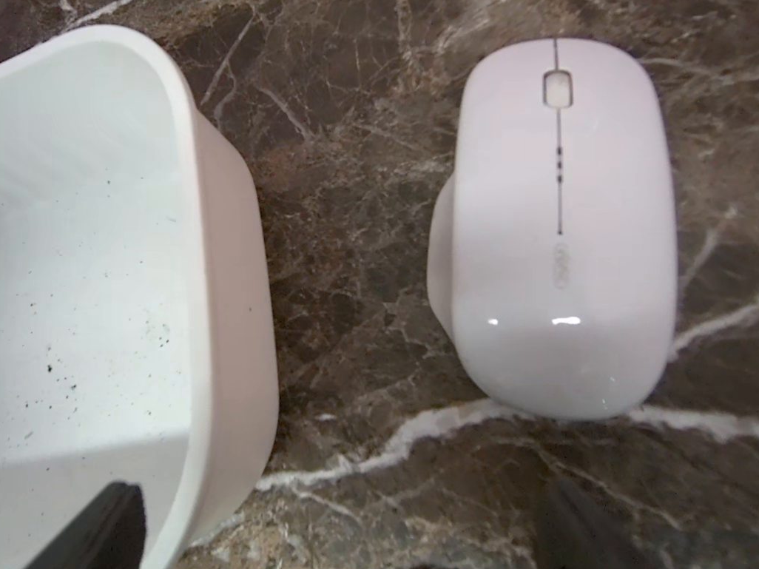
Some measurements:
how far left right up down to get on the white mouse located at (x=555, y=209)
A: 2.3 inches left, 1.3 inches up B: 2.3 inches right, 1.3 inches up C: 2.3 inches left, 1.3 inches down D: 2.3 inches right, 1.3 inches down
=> B: 2.3 inches right, 1.3 inches up
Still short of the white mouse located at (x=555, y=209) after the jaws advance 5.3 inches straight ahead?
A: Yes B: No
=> B: No
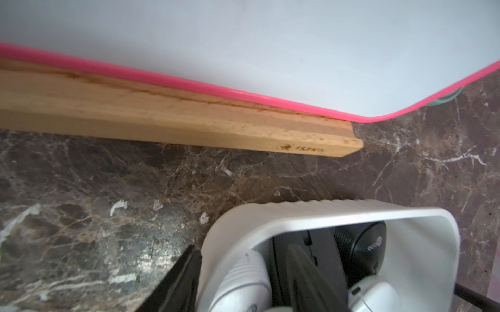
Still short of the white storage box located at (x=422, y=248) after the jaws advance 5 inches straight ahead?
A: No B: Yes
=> A: No
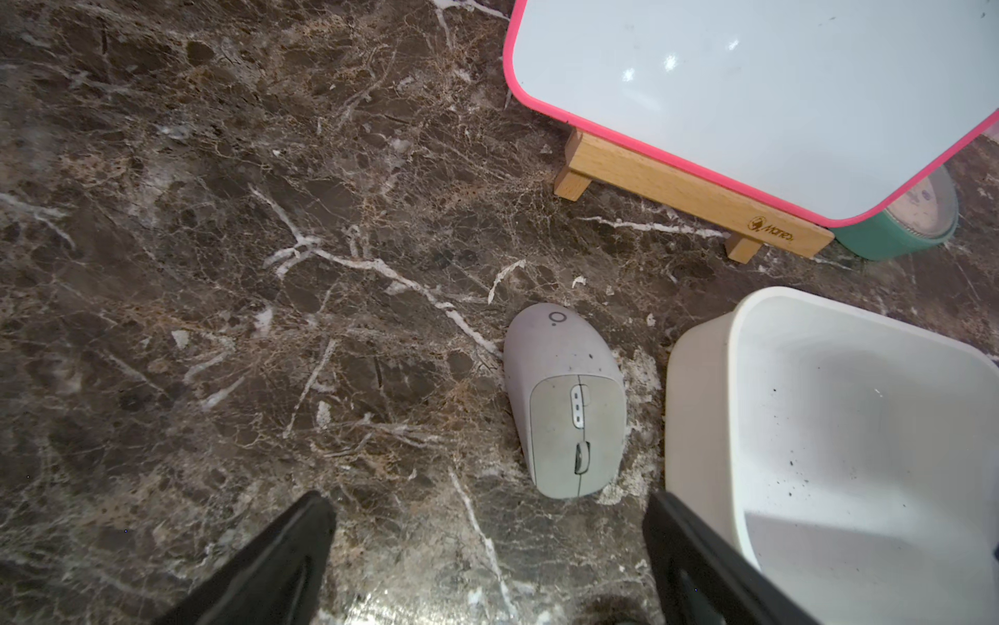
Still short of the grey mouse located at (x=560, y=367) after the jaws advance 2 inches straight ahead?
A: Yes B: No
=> A: Yes
